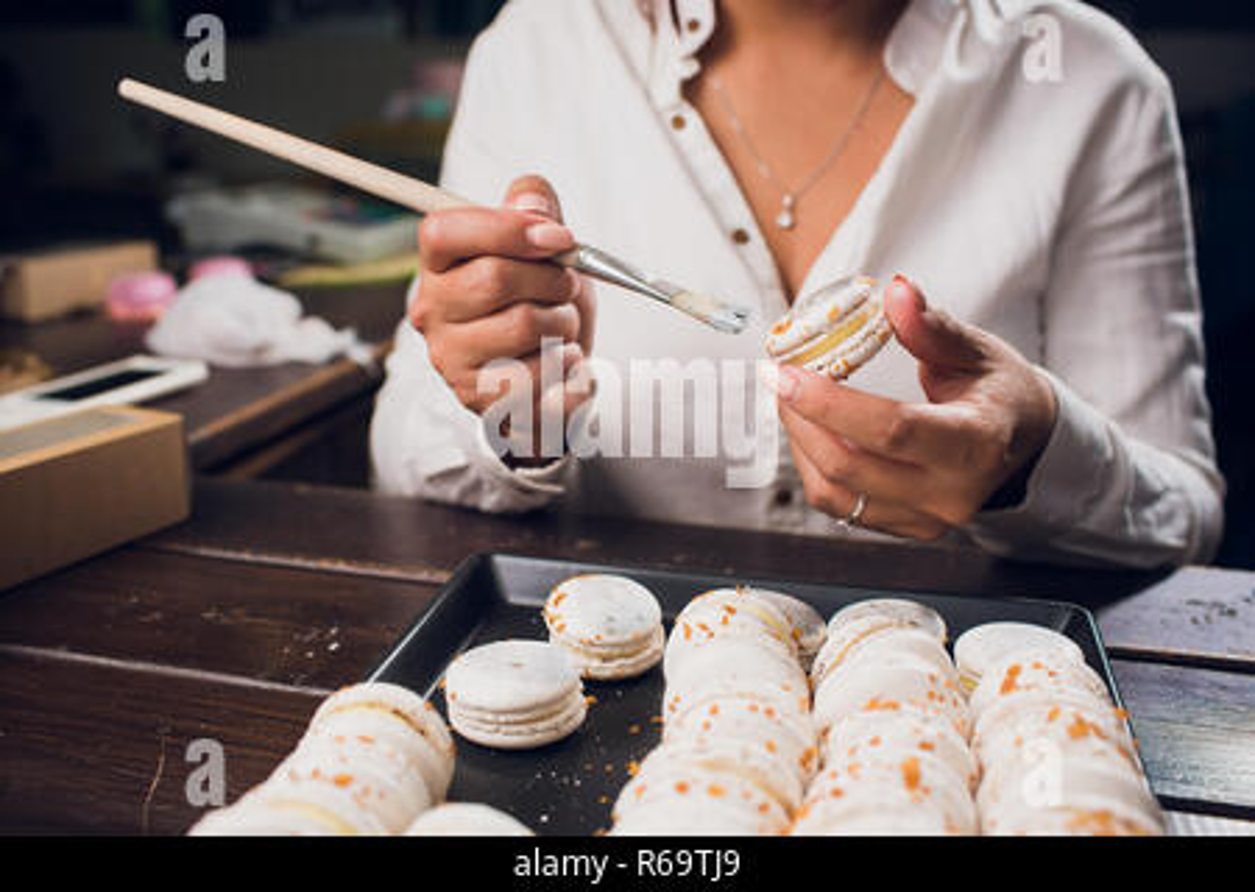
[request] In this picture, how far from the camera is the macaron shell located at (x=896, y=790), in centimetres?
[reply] It's roughly 43.5 centimetres from the lens.
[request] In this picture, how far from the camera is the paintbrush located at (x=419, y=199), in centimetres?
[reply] It's roughly 56.9 centimetres from the lens.
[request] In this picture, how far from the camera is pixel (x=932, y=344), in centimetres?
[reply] It's roughly 51.2 centimetres from the lens.
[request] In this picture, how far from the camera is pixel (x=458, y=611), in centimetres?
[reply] It's roughly 56.9 centimetres from the lens.
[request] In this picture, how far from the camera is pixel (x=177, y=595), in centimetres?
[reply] It's roughly 59.9 centimetres from the lens.
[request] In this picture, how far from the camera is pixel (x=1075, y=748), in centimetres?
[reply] It's roughly 44.8 centimetres from the lens.
